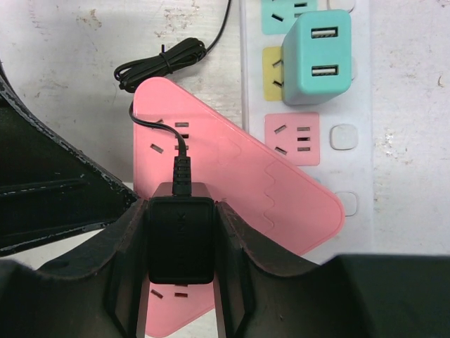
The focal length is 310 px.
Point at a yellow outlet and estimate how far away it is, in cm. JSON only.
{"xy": [273, 52], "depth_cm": 19.2}
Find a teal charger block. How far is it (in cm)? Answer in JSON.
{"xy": [316, 44], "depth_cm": 14.5}
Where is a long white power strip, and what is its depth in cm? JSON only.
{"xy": [343, 172], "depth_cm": 19.1}
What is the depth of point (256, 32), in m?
0.194
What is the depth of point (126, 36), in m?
0.236
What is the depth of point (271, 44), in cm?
19.3
